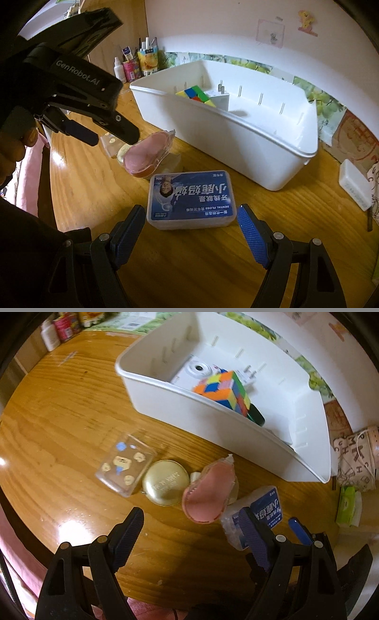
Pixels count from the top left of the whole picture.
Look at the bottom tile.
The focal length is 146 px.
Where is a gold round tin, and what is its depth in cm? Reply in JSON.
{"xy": [165, 485], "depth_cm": 15.7}
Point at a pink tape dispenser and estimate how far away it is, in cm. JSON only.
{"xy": [206, 494], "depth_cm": 14.0}
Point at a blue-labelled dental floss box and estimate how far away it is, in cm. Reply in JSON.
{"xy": [260, 511], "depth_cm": 16.1}
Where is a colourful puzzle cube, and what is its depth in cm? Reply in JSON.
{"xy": [225, 390], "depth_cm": 12.9}
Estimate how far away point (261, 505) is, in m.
0.163
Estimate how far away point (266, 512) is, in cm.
16.3
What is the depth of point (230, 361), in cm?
22.9
